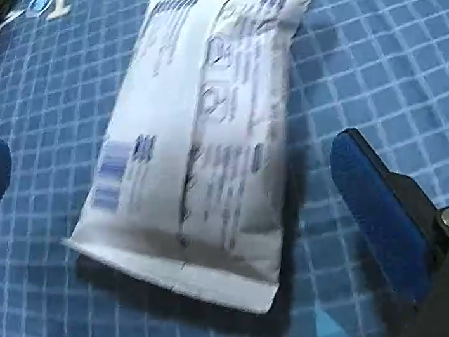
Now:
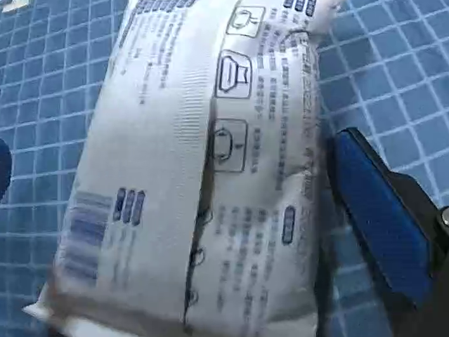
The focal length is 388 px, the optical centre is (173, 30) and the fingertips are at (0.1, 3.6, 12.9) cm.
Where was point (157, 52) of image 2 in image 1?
[166, 40]
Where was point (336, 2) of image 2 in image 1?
out of view
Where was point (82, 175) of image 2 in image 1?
[110, 133]
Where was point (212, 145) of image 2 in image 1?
[202, 103]
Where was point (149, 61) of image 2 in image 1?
[161, 47]
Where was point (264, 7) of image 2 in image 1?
[246, 3]
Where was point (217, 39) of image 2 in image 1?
[208, 27]
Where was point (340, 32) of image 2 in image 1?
[313, 23]
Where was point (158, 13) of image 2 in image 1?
[169, 11]
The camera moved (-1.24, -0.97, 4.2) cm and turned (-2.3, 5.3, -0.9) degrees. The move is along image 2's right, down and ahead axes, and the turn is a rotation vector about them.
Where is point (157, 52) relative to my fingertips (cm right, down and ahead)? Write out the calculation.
Match in image 1: (166, 40)
Lens distortion: small
With the camera's turn undone = (166, 40) rotated by (2.3, -5.3, 0.9) degrees = (130, 24)
Parallax in y = 24 - 52 = -28 px
Pixels from centre = 24 - 30 = -6 px
Depth = (focal length * move down - pixels from centre * move ahead) / parallax = (388 * (-0.97) - (-6) * 4.2) / (-28) = (-376.36 - (-25.2)) / (-28) = -351.16 / (-28) = 12.5 cm
Right of the camera = (x - centre x) * depth / focal length = (157 - 173) * 12.5 / 388 = -0.5 cm
Down from the camera = (y - centre y) * depth / focal length = (52 - 30) * 12.5 / 388 = 0.7 cm
Offset = (right, down, depth) - fingertips = (-0.5, 0.7, 12.5) - (0.1, 3.6, 12.9) = (-0.6, -2.9, -0.4) cm
If I closed now, would that point be between the fingertips? no
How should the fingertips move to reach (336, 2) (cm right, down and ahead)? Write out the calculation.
Match in image 1: out of view, so can't triangulate
Depth ≈ 11.3 cm
Right of the camera ≈ 5.1 cm
Down from the camera ≈ -0.9 cm
Offset = (right, down, depth) - fingertips = (5.1, -0.9, 11.3) - (0.1, 3.6, 12.9) = (5.0, -4.5, -1.6) cm
If I closed now, would that point be between the fingertips? no
